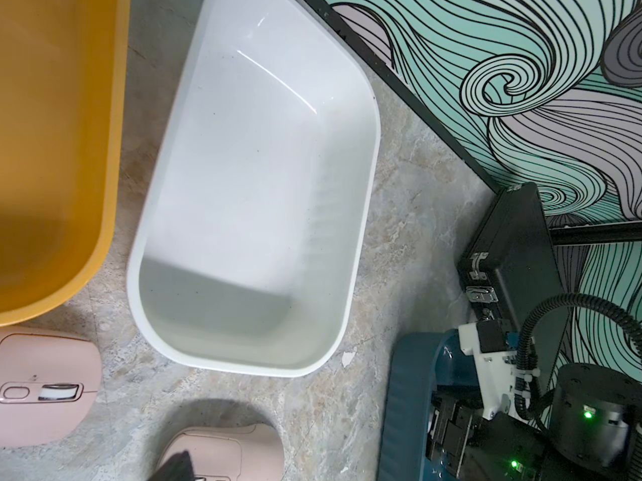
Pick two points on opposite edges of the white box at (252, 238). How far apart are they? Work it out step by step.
Physical size ~ 24.3 cm
Edges: (215, 370), (315, 19)
Size in the image = sqrt((315 - 215)**2 + (370 - 19)**2) = 365 px
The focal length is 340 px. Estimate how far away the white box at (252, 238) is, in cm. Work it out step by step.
Distance from the camera = focal length * physical size / size in the image = 340 * 24.3 / 365 = 22.6 cm
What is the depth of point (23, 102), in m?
0.193
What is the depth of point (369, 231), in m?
0.385
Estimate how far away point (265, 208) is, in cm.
29.7
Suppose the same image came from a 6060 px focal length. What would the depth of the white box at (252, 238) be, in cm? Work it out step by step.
Distance from the camera = focal length * physical size / size in the image = 6060 * 24.3 / 365 = 403.4 cm
